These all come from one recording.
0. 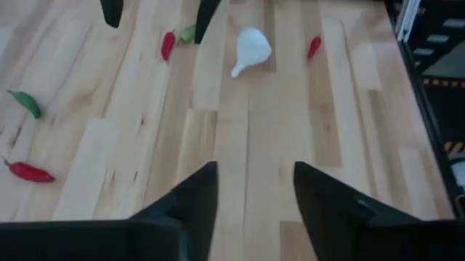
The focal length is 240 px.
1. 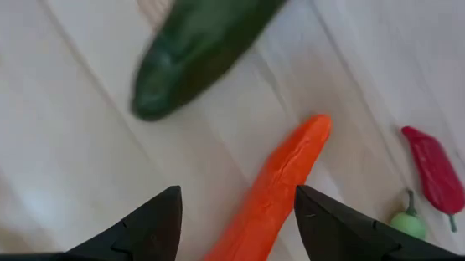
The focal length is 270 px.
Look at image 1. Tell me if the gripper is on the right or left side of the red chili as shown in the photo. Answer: Left
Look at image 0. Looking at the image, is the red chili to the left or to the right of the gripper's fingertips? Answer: Left
